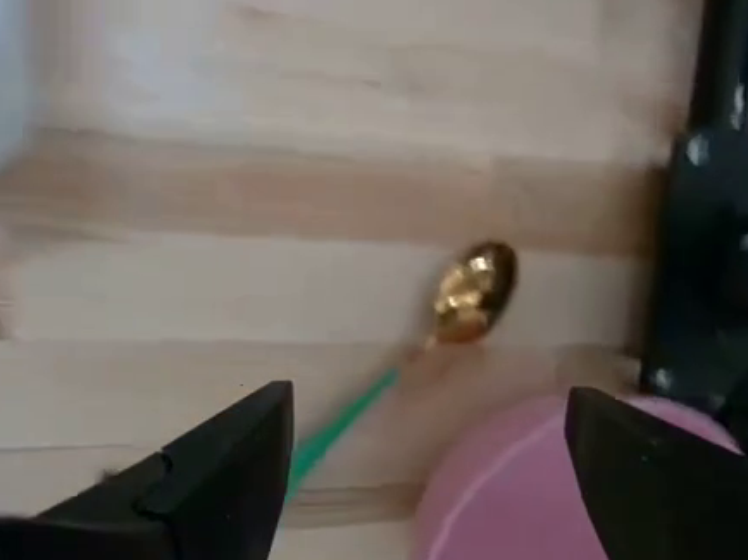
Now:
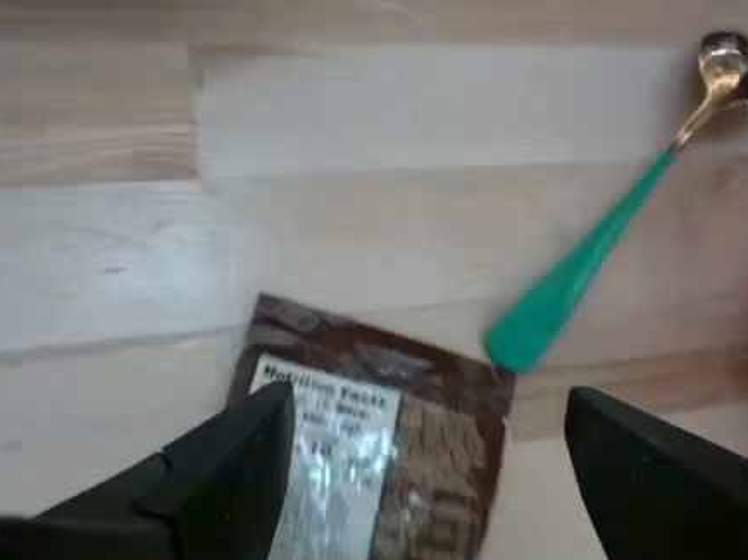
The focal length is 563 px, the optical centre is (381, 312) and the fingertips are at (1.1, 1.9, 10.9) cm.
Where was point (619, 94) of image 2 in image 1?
[383, 290]
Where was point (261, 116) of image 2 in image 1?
[64, 291]
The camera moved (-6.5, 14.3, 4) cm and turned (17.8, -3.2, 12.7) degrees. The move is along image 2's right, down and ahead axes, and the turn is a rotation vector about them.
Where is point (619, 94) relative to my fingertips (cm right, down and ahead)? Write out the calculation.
Match in image 1: (383, 290)
Lens distortion: small
Corrected for the turn = (383, 290) rotated by (-17.8, 3.2, -12.7) degrees = (430, 464)
Shift in y = 464 - 94 = 370 px
Pixels from centre = 464 - 312 = 152 px
Depth = (focal length * move down - pixels from centre * move ahead) / shift = (563 * 14.3 - 152 * 4) / 370 = (8050.9 - 608) / 370 = 7442.9 / 370 = 20.1 cm
Right of the camera ≈ 8.6 cm
Down from the camera ≈ -7.9 cm
From the fingertips = (right, down, depth) - fingertips = (8.6, -7.9, 20.1) - (1.1, 1.9, 10.9) = (7.5, -9.8, 9.2) cm
Is that point where the fingertips would close? no
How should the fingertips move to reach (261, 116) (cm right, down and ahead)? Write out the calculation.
Match in image 1: (64, 291)
Lens distortion: small
Corrected for the turn = (64, 291) rotated by (-17.8, 3.2, -12.7) degrees = (111, 537)
Shift in y = 537 - 116 = 421 px
Pixels from centre = 537 - 312 = 225 px
Depth = (focal length * move down - pixels from centre * move ahead) / shift = (563 * 14.3 - 225 * 4) / 421 = (8050.9 - 900) / 421 = 7150.9 / 421 = 17.0 cm
Right of the camera = (x - centre x) * depth / focal length = (261 - 381) * 17.0 / 563 = -3.6 cm
Down from the camera = (y - centre y) * depth / focal length = (116 - 312) * 17.0 / 563 = -5.9 cm
From the fingertips = (right, down, depth) - fingertips = (-3.6, -5.9, 17.0) - (1.1, 1.9, 10.9) = (-4.7, -7.8, 6.1) cm
Is that point where the fingertips would close? no
